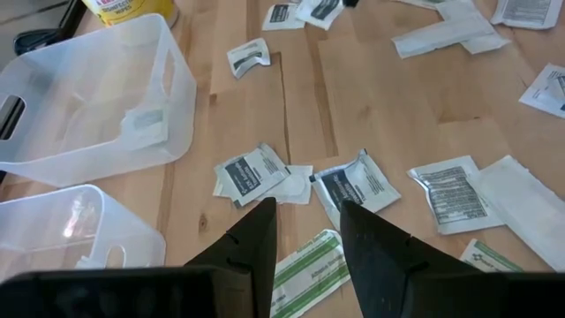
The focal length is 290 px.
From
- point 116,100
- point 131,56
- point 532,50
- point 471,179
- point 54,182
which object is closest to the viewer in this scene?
point 471,179

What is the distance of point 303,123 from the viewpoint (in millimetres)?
281

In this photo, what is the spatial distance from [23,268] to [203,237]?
194 mm

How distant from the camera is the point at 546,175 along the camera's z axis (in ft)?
0.673

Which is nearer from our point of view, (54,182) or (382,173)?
(382,173)

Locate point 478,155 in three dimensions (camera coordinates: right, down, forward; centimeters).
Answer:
(15.3, -0.6, 22.5)

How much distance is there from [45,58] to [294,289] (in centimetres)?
37.0

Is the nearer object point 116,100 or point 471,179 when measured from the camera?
point 471,179

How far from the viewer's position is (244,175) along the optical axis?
26.5 cm

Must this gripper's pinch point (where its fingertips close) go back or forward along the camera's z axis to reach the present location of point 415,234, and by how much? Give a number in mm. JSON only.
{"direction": "forward", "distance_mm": 98}

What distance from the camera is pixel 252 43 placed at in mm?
358

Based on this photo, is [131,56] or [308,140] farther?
[131,56]

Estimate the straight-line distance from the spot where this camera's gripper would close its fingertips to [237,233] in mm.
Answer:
40

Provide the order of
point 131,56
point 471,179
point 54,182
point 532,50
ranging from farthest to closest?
point 131,56, point 54,182, point 532,50, point 471,179

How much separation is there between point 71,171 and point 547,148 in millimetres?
426

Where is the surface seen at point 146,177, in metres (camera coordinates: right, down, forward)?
(-0.144, 0.016, 0.297)

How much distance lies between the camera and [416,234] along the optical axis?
208 mm

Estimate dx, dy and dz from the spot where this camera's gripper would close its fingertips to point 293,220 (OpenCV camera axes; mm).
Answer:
(-3, 29, 126)

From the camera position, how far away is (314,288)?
207 mm

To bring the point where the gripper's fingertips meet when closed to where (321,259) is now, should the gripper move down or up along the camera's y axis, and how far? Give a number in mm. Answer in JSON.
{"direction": "down", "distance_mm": 54}

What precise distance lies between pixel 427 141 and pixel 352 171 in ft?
0.224

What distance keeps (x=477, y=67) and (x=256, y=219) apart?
0.913 feet

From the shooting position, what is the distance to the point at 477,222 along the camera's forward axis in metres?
0.200

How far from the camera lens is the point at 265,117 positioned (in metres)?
0.297

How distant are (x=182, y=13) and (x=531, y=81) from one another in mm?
447

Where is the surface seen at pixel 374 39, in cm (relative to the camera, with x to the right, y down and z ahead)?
(9.9, -13.5, 31.3)

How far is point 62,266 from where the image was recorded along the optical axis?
0.882ft
